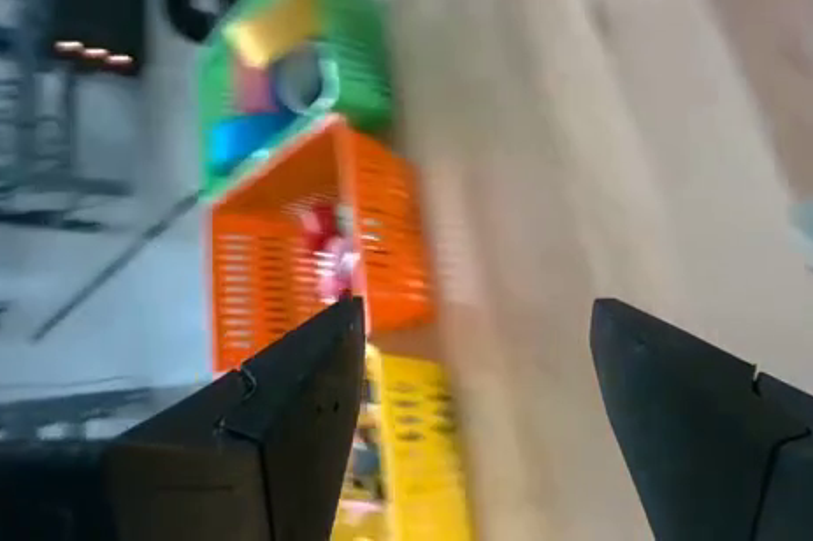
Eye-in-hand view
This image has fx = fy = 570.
### how much do i slide the jaws over and up or down so they're lined up on the green basket at 350,6
I need it in inches.
2.5 in to the left; 2.6 in up

### How far does the arm still need to advance before the fingertips are even with the green basket at 350,6 (inches)?
10.0 in

